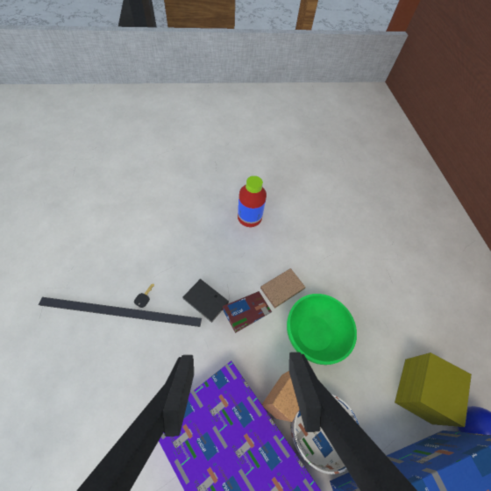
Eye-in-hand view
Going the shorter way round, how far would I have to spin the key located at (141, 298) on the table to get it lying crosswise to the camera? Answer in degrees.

63°.

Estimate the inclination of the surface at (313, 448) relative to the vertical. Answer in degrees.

90°.

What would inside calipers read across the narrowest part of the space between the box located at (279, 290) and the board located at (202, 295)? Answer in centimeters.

6.4 centimeters.

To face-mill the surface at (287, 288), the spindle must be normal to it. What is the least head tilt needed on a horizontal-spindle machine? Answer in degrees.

90°.

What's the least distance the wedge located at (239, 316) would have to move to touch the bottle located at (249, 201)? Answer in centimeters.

14.1 centimeters.

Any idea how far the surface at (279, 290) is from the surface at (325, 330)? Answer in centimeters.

10.4 centimeters.

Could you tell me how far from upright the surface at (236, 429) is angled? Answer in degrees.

90°.

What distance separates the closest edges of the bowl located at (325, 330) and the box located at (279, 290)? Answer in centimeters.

2.4 centimeters.

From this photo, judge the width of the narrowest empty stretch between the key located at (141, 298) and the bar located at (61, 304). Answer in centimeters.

0.5 centimeters.

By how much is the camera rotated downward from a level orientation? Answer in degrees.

60°.

